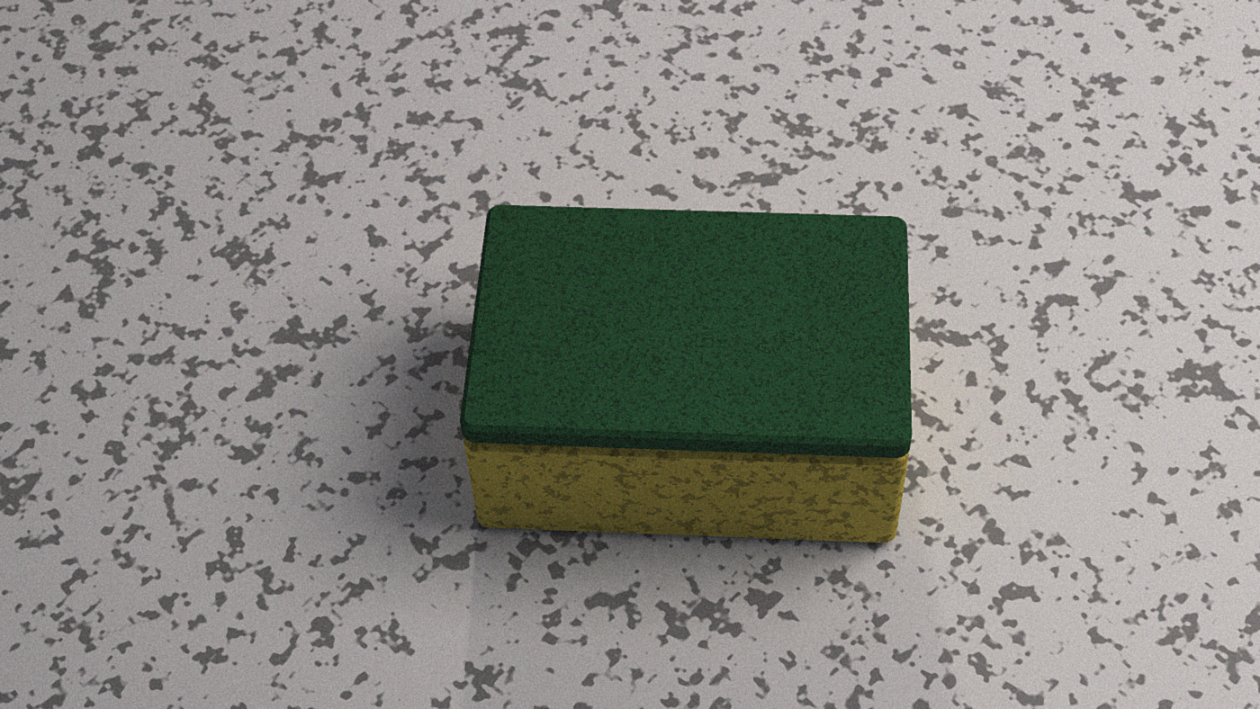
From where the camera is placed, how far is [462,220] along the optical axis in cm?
47.4

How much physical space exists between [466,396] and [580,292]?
0.110 ft

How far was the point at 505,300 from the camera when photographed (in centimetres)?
41.0

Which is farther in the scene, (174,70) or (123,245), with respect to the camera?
(174,70)

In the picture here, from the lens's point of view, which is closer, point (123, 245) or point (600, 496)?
point (600, 496)

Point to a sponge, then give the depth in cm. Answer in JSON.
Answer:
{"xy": [690, 373], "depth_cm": 39.8}

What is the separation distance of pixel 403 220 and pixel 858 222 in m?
0.12

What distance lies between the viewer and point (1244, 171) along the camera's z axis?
476 millimetres

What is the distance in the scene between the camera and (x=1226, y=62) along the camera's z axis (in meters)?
0.50

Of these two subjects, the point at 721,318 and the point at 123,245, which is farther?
the point at 123,245

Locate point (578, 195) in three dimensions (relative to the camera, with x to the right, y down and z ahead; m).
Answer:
(-0.012, -0.038, 0.477)

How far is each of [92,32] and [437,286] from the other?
125 mm

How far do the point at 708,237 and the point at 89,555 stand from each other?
14.7 cm

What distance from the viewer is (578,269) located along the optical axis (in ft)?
1.36

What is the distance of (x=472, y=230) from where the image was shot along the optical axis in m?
0.47

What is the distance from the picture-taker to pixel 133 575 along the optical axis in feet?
1.38

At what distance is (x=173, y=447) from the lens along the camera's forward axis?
439 mm

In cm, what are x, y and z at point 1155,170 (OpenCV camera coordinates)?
(12.4, -4.4, 47.7)
